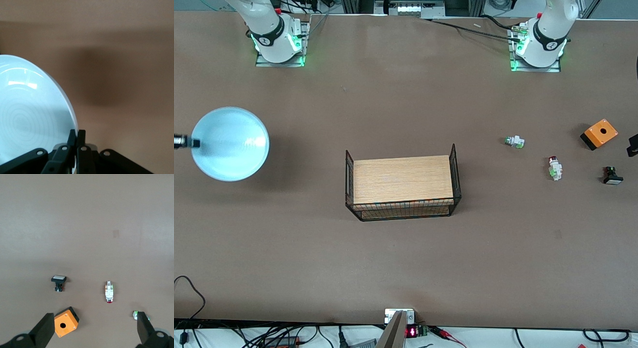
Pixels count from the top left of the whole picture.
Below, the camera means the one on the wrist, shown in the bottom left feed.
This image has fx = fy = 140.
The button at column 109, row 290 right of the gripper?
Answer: Yes
